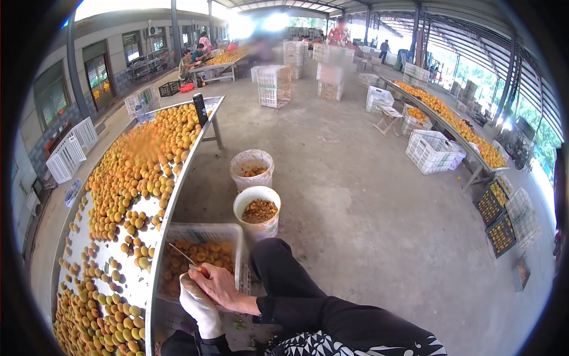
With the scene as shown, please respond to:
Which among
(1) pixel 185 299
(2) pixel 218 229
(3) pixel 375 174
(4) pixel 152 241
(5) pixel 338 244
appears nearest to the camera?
(1) pixel 185 299

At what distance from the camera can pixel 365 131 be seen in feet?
5.87

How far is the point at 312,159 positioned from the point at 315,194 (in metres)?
0.36

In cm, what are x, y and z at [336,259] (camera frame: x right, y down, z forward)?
(23.8, 36.6, 88.7)

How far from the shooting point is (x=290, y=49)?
97.69 inches

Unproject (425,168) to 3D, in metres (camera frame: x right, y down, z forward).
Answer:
(1.199, -0.188, 1.299)

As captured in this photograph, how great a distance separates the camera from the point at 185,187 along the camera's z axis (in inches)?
51.14

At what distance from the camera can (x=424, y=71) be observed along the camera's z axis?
228.6 cm

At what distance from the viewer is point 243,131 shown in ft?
5.61

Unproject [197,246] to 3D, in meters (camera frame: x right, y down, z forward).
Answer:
(-0.475, 0.291, 0.809)

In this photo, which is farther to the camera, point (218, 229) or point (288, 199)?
point (288, 199)

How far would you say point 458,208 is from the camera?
105.2 centimetres

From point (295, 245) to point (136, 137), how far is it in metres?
1.41

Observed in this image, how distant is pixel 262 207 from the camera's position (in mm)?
945

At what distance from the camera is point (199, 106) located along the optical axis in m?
0.93

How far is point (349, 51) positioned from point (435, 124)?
177.8cm

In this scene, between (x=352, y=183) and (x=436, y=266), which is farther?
(x=352, y=183)

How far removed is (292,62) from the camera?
2.70m

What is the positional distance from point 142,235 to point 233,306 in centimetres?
55.8

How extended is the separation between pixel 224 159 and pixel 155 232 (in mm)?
990

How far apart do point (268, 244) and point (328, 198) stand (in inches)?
30.62

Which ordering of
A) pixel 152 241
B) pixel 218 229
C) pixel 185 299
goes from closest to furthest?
pixel 185 299, pixel 152 241, pixel 218 229

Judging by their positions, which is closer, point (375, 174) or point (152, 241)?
point (152, 241)
